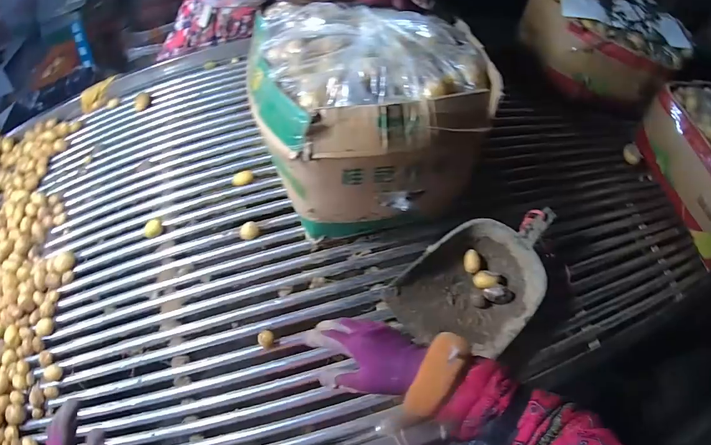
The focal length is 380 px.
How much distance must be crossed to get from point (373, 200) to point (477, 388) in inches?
11.88

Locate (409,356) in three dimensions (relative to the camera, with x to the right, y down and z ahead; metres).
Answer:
(0.057, 0.142, 0.388)

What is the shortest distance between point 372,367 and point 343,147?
0.264 m

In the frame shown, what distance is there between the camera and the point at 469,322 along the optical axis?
562 mm

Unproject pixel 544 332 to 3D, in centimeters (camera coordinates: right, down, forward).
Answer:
(34.1, 19.2, 61.0)

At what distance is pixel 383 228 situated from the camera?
2.189 ft

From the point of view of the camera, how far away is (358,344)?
404 millimetres

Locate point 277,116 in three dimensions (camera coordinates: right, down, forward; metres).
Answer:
(-0.103, -0.139, 0.480)

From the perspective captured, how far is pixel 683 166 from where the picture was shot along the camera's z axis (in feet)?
2.031

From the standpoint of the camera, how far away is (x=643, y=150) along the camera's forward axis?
800 millimetres

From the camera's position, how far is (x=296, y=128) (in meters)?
0.464

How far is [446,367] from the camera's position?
355mm

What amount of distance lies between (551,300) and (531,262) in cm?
12.0

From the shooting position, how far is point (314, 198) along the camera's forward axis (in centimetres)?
54.6

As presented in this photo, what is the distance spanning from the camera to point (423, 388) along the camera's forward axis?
1.162ft
